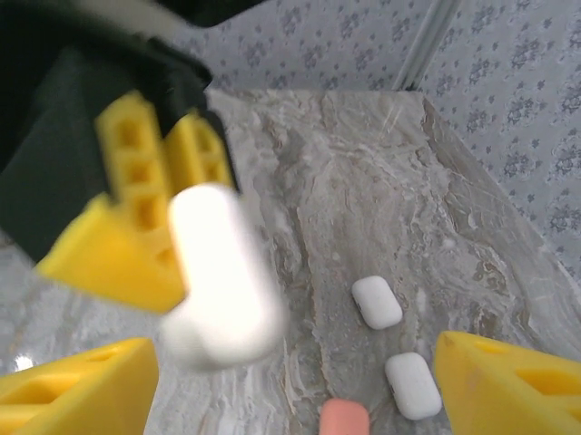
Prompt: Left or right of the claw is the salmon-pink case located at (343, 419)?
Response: right

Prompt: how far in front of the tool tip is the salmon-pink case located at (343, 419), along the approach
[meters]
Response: 0.134

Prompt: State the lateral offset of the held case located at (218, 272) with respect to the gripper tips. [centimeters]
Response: 2.2 left

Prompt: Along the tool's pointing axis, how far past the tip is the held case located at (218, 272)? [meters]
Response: 0.018

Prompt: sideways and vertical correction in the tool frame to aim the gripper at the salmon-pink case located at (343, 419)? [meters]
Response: 0.045 right, 0.220 down

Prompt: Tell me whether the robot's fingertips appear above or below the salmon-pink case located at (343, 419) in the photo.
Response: above

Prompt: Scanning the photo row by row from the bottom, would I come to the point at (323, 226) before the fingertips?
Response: no

